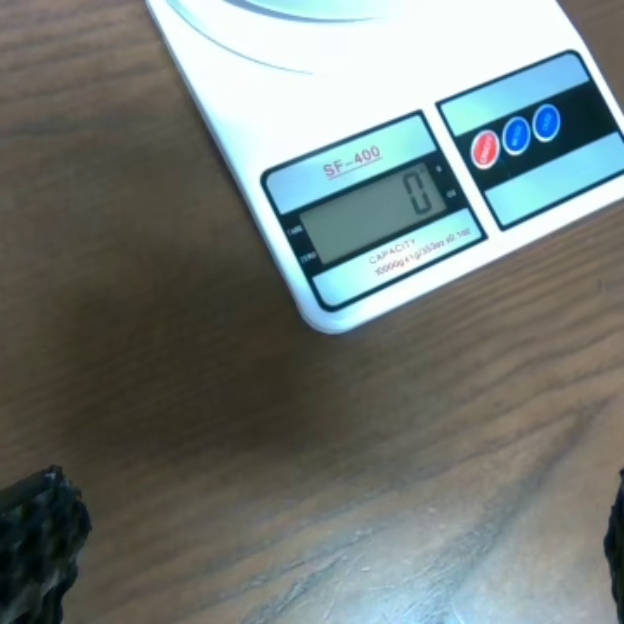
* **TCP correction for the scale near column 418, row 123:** Right: 2.5 centimeters / up: 4.3 centimeters.
